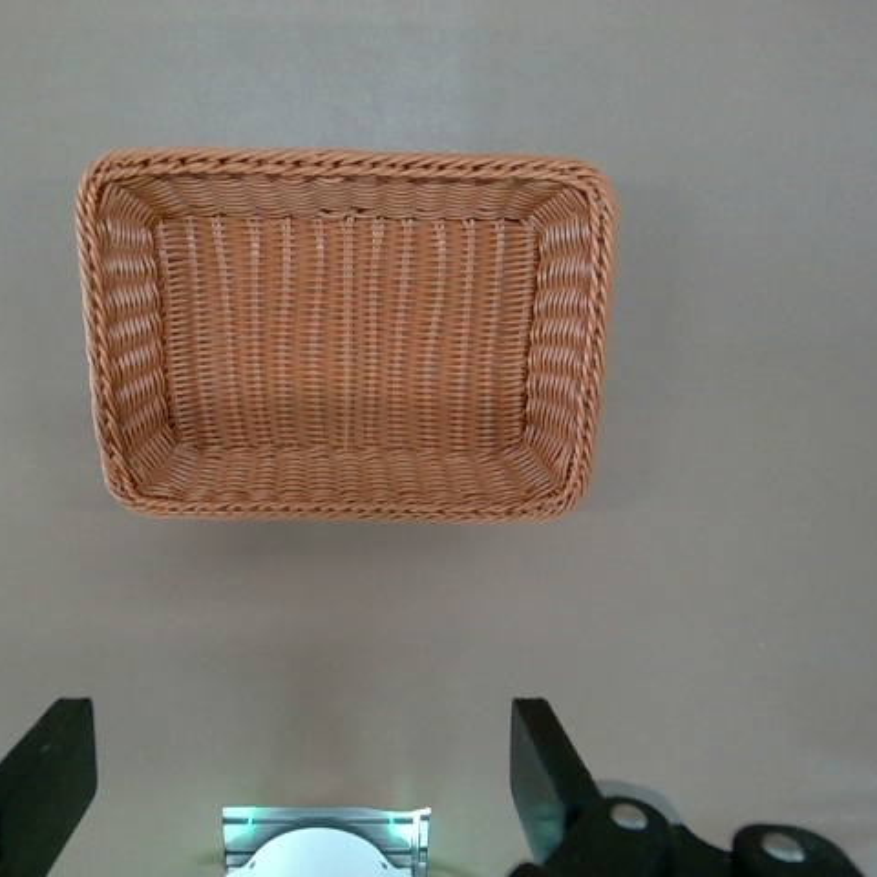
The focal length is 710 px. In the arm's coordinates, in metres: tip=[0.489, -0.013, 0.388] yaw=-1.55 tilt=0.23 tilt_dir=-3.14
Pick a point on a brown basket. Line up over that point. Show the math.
Brown basket: pixel (333, 333)
Going straight down, the gripper lands at: (335, 368)
Error right in the image ≈ 0.000 m
Error up in the image ≈ 0.026 m
Image right, in the arm's axes = (cos(yaw), sin(yaw)) = (cos(-1.55), sin(-1.55)) = (0.021, -1.000)
Image up, in the arm's axes = (-sin(yaw), cos(yaw)) = (1.000, 0.021)
Move = error right × image right + error up × image up = 0.000 × (0.021, -1.000) + 0.026 × (1.000, 0.021) = (0.026, 0.001) m
New position = tip + move = (0.489, -0.013) + (0.026, 0.001) = (0.515, -0.012) m
Distance to move = √(0.026² + 0.001²) = 0.026 m
Lined up to begin with (within 0.02 m)? 0.026 ≥ 0.02, so no
